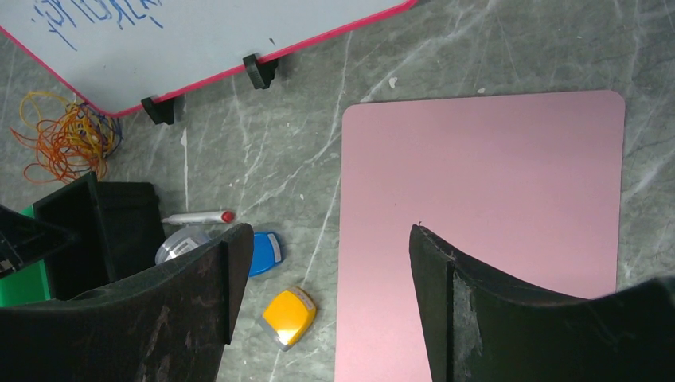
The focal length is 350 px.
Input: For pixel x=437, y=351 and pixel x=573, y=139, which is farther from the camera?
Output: Pixel x=573, y=139.
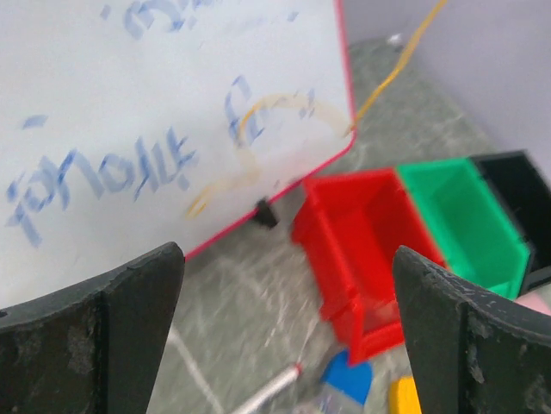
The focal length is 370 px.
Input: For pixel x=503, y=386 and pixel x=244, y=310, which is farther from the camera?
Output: Pixel x=244, y=310.
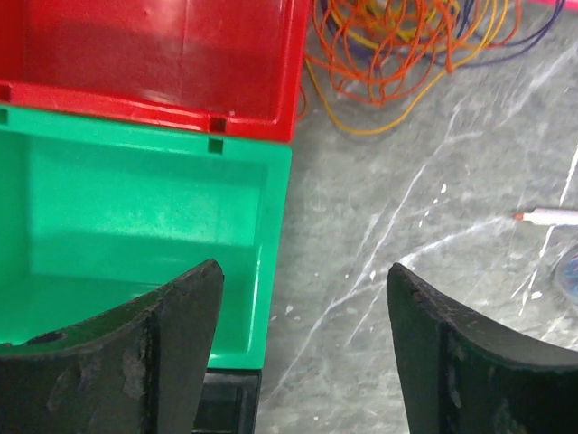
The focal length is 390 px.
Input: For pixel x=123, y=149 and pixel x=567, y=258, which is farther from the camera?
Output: Pixel x=567, y=258.
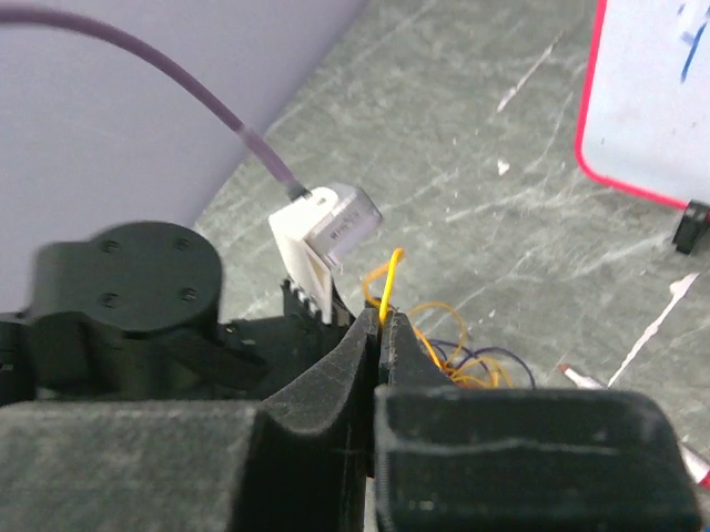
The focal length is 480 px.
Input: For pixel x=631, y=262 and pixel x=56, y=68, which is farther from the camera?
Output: Pixel x=56, y=68.
